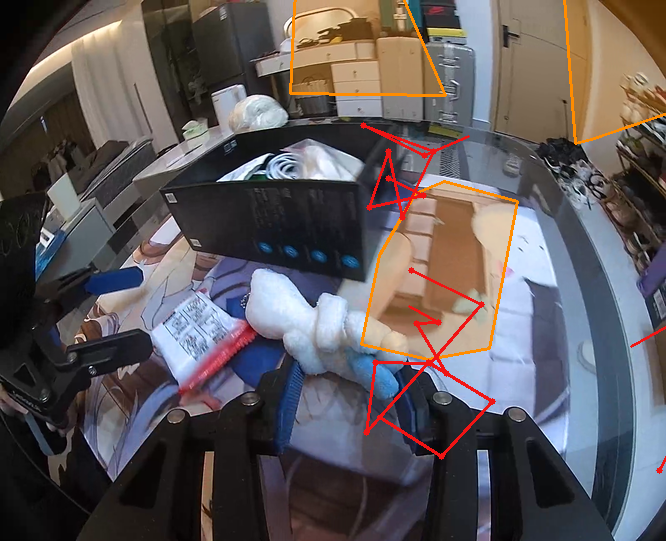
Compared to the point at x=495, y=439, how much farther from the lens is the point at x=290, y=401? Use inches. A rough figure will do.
1 in
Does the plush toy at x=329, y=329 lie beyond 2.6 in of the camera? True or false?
true
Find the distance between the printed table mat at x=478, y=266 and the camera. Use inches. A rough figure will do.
7 in
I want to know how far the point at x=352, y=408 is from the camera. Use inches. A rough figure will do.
5 in
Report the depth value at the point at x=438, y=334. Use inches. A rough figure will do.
6 in
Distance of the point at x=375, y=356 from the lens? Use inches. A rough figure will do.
4 in
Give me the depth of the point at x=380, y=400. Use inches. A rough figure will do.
5 in
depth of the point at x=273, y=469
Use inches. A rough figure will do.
4 in
